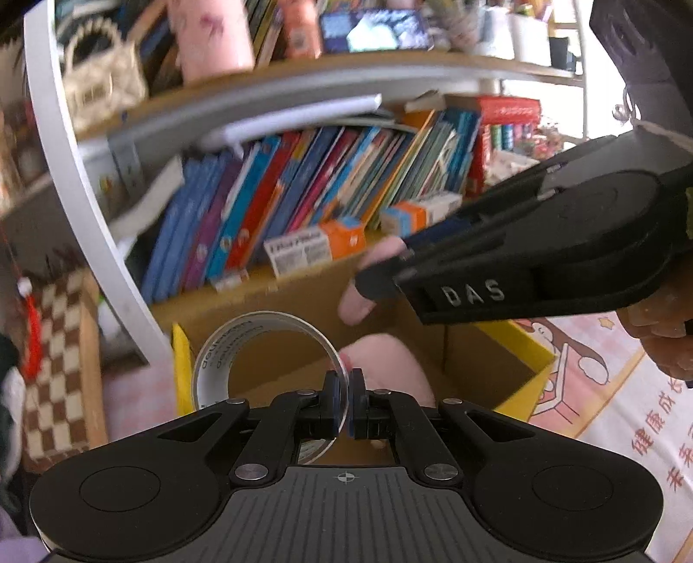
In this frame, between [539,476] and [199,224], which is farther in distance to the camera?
[199,224]

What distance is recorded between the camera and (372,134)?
45.0 cm

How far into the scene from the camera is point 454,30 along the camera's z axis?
351mm

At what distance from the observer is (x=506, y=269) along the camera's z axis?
6.8 cm

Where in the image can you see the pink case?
(356,306)

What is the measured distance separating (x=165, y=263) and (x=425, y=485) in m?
0.48

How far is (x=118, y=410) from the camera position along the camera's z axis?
1.092 ft

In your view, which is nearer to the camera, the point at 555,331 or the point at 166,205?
the point at 555,331

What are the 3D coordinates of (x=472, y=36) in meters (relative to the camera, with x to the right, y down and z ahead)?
(0.187, -0.395, 0.339)

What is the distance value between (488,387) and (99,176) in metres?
0.60

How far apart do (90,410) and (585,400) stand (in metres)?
0.54

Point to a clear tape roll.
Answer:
[243,346]

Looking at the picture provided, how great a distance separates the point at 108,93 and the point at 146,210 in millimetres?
163

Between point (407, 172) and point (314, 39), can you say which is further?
point (407, 172)

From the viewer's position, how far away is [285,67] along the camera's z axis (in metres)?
0.31

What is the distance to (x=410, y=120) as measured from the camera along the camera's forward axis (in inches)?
19.58

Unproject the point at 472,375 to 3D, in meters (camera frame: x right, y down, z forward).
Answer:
(0.113, 0.070, 0.273)

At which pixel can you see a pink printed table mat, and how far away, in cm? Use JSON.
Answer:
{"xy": [607, 389], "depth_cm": 25.8}

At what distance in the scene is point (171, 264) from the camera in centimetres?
43.5

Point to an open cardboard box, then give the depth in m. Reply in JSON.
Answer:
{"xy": [285, 298], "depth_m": 0.310}

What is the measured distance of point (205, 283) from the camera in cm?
47.0
